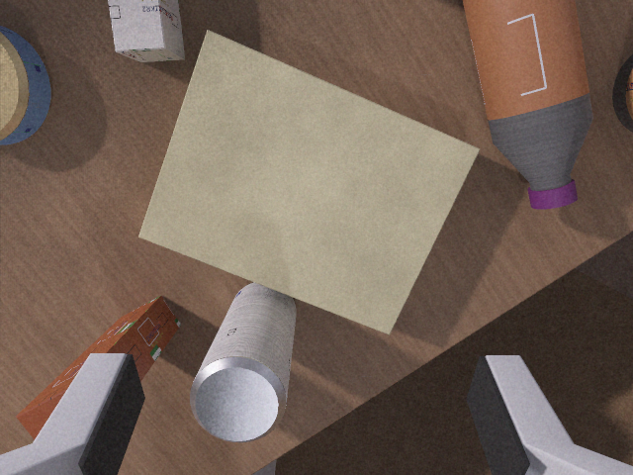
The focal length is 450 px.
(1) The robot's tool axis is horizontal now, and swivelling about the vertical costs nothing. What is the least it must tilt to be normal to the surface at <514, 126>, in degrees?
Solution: about 38°
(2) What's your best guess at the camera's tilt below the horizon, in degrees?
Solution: about 77°
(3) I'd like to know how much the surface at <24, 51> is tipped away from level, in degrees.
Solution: about 90°
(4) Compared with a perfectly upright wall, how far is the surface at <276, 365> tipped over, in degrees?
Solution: about 0°
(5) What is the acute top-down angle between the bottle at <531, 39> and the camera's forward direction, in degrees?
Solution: about 17°
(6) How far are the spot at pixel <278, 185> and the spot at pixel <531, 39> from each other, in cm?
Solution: about 18.2 centimetres
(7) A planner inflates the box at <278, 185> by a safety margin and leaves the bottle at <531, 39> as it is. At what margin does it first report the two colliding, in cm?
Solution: about 1.2 centimetres
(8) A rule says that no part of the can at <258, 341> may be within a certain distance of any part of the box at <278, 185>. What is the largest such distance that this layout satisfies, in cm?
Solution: about 0.5 centimetres
